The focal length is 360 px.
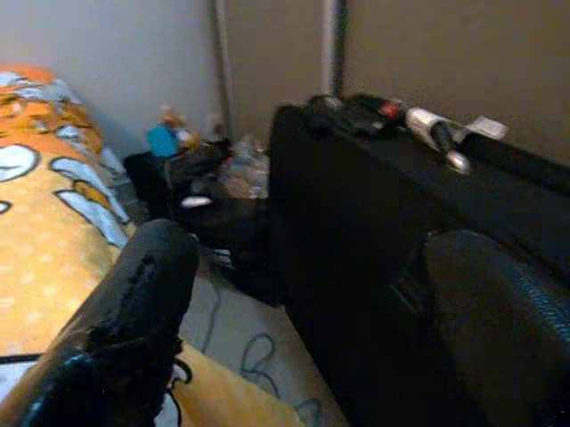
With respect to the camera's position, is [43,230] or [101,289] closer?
[101,289]

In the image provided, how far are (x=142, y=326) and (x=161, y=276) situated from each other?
12 millimetres

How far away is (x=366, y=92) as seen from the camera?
86.9 centimetres

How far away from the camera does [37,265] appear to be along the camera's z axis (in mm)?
330

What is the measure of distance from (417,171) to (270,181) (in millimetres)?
443

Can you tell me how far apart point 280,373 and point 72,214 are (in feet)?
2.132

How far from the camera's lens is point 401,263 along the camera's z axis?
45.6 cm

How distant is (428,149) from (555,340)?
50.5cm

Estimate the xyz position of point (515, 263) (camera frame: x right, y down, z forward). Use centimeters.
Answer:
(4.9, 1.1, 7.6)

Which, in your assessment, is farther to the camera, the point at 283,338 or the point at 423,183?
the point at 283,338

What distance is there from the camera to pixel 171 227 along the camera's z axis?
94 millimetres

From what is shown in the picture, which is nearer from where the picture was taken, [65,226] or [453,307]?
[453,307]

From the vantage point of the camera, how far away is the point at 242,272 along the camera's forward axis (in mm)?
1049

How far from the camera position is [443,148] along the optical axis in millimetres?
485

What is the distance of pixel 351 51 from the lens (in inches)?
34.29

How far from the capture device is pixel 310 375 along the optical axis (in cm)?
86.7

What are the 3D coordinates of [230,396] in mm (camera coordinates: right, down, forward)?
(-59, 199, 384)
